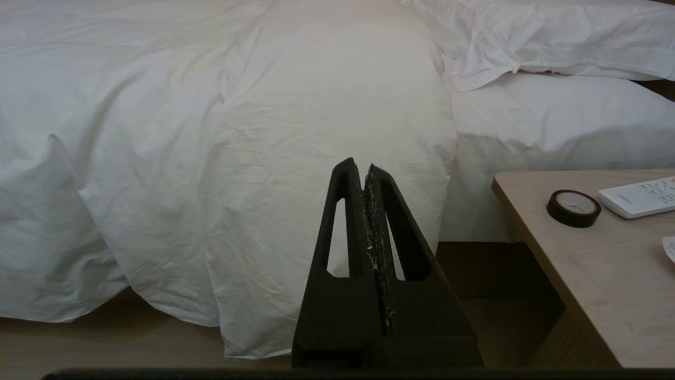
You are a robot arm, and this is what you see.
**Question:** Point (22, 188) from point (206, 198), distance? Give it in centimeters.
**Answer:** approximately 28.3 cm

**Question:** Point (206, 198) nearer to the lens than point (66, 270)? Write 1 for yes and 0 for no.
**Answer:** 1

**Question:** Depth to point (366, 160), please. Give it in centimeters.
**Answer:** approximately 46.2 cm

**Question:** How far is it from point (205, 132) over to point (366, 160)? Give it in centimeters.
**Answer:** approximately 22.6 cm

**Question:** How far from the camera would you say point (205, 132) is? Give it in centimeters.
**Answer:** approximately 47.4 cm

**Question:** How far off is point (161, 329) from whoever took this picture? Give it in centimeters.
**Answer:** approximately 83.9 cm

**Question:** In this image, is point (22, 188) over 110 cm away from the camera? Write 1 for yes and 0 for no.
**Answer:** 0

